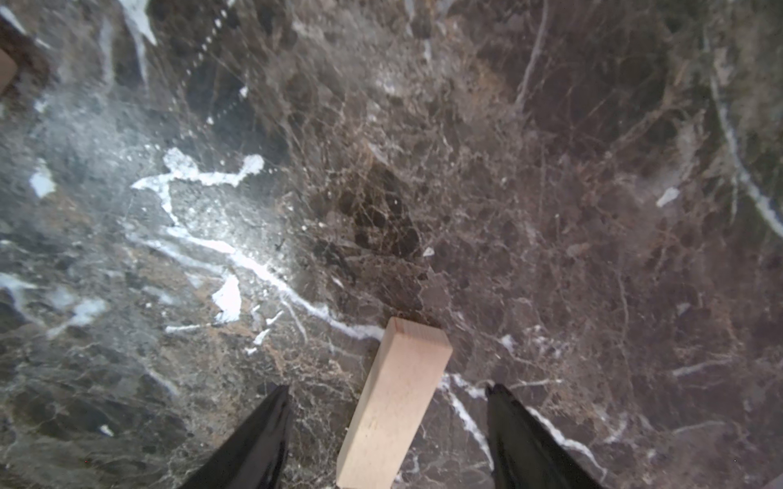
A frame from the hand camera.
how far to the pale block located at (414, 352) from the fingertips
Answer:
0.030 meters.
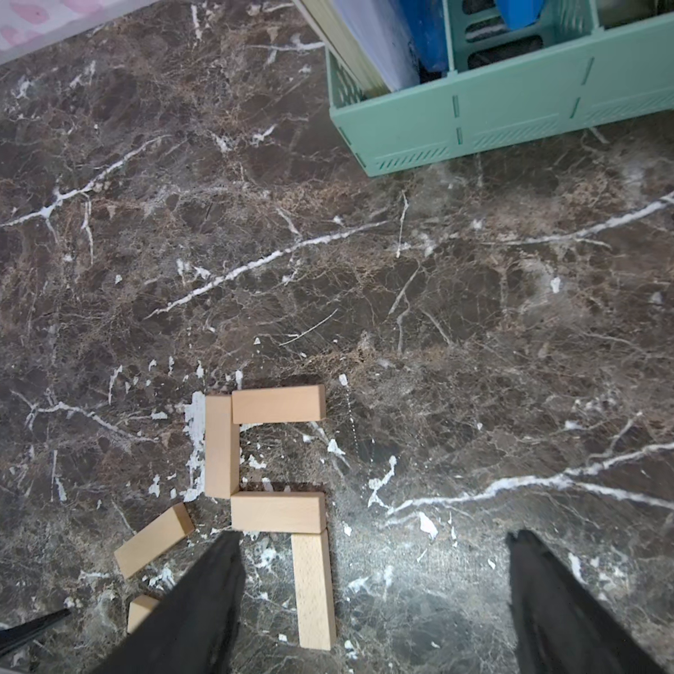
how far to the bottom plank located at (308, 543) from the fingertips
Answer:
0.269 meters.
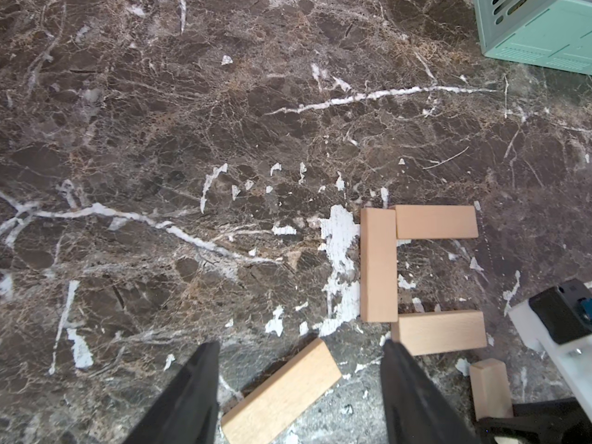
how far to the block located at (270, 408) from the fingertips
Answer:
0.164 meters.
